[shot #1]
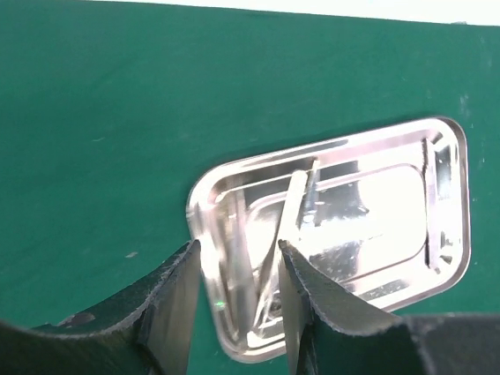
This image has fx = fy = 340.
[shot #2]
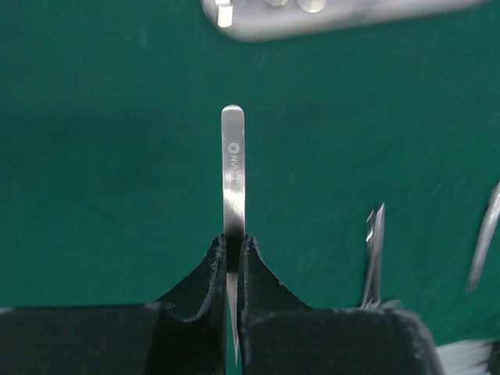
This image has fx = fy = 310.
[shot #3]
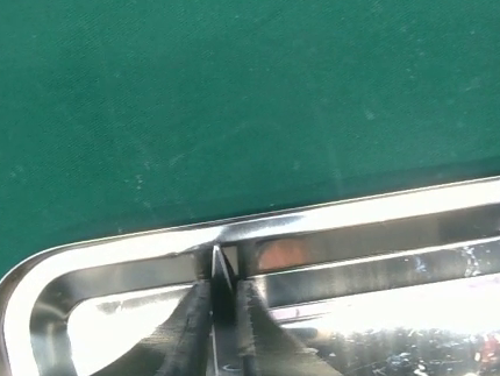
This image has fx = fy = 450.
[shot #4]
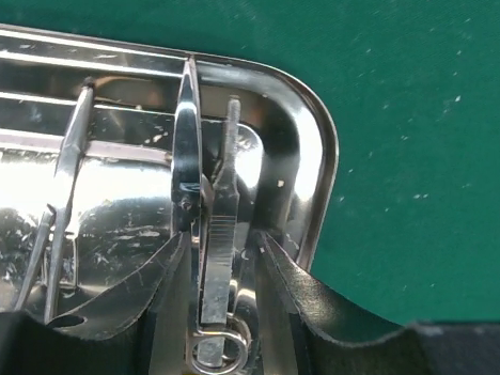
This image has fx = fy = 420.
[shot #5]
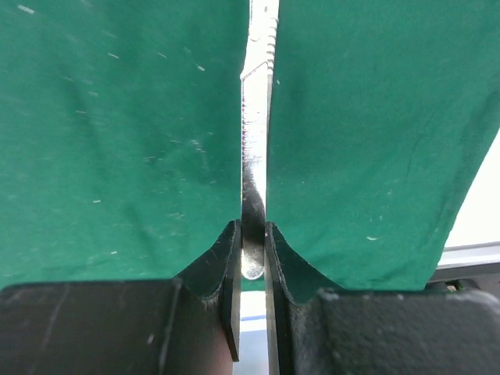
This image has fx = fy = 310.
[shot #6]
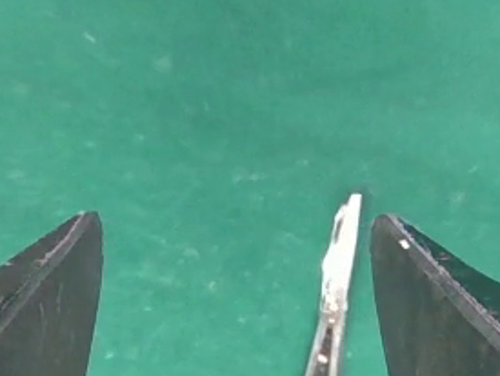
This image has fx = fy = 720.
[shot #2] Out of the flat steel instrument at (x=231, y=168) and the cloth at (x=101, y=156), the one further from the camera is the cloth.
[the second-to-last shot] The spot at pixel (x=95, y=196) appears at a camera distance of 165 mm.
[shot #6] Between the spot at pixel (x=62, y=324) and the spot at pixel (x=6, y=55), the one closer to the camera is the spot at pixel (x=62, y=324).
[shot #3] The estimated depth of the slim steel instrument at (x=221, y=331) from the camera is 142 mm.
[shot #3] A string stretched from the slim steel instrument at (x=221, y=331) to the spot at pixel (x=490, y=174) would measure 95 mm.
